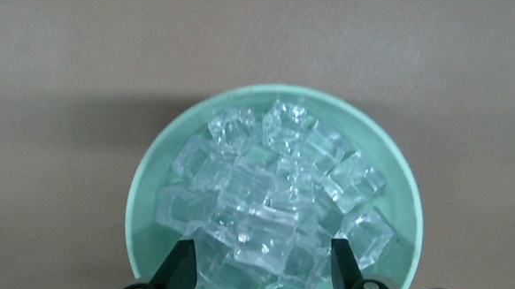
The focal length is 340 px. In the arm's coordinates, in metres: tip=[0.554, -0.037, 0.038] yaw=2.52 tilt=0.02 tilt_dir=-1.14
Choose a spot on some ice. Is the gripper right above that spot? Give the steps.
Ice: pixel (275, 200)
Going straight down, the gripper lands at: (264, 240)
Error right in the image ~ 0.006 m
Error up in the image ~ 0.022 m
Image right, in the arm's axes = (cos(yaw), sin(yaw)) = (cos(2.52), sin(2.52)) = (-0.813, 0.582)
Image up, in the arm's axes = (-sin(yaw), cos(yaw)) = (-0.582, -0.813)
Move = error right * image right + error up * image up = 0.006 * (-0.813, 0.582) + 0.022 * (-0.582, -0.813) = (-0.018, -0.014) m
New position = tip + move = (0.554, -0.037) + (-0.018, -0.014) = (0.536, -0.051) m
Length of the move = sqrt((-0.018)**2 + (-0.014)**2) = 0.023 m
Lined up (within 0.02 m)? 0.023 >= 0.02, so no
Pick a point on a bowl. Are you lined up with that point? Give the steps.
Bowl: pixel (142, 191)
Going straight down, the gripper lands at: (264, 240)
Error right in the image ~ -0.055 m
Error up in the image ~ 0.032 m
Image right, in the arm's axes = (cos(yaw), sin(yaw)) = (cos(2.52), sin(2.52)) = (-0.813, 0.582)
Image up, in the arm's axes = (-sin(yaw), cos(yaw)) = (-0.582, -0.813)
Move = error right * image right + error up * image up = -0.055 * (-0.813, 0.582) + 0.032 * (-0.582, -0.813) = (0.026, -0.058) m
New position = tip + move = (0.554, -0.037) + (0.026, -0.058) = (0.580, -0.095) m
Length of the move = sqrt(0.026**2 + (-0.058)**2) = 0.064 m
Lined up (within 0.02 m)? 0.064 >= 0.02, so no
